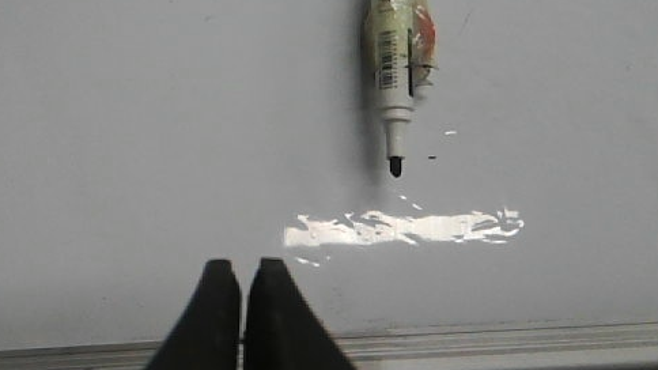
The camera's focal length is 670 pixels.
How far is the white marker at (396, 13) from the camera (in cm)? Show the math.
Physical size ≈ 2.7 cm
Edge pixels: (363, 19), (428, 9)
Apparent size = √((428 − 363)² + (19 − 9)²) = 66 px
Depth = focal length × physical size ÷ apparent size = 670 × 2.7 ÷ 66 = 27.4 cm
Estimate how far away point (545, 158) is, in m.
0.281
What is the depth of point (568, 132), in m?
0.282
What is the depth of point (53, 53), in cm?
29.1
